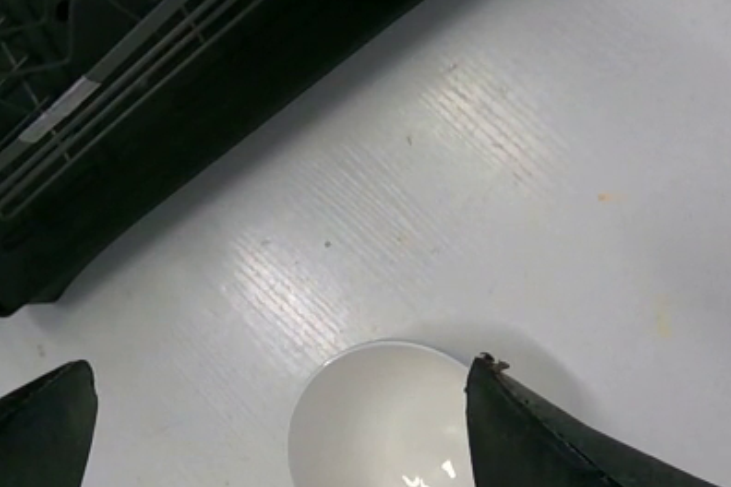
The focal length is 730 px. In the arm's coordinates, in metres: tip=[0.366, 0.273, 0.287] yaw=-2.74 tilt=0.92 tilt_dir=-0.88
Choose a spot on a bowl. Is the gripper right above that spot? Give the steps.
Bowl: at (381, 463)
Where the gripper would land: (471, 317)
Gap right in the picture ≈ -0.051 m
Gap up in the picture ≈ -0.086 m
Picture right, in the arm's axes = (cos(yaw), sin(yaw)) = (cos(-2.74), sin(-2.74)) = (-0.920, -0.391)
Picture up, in the arm's axes = (-sin(yaw), cos(yaw)) = (0.391, -0.920)
Move = gap right × picture right + gap up × picture up = -0.051 × (-0.920, -0.391) + (-0.086) × (0.391, -0.920) = (0.013, 0.099) m
Goal = tip + move = (0.366, 0.273) + (0.013, 0.099) = (0.379, 0.372) m
Distance to move = √(0.013² + 0.099²) = 0.100 m
Lined up (within 0.02 m)? 0.100 ≥ 0.02, so no
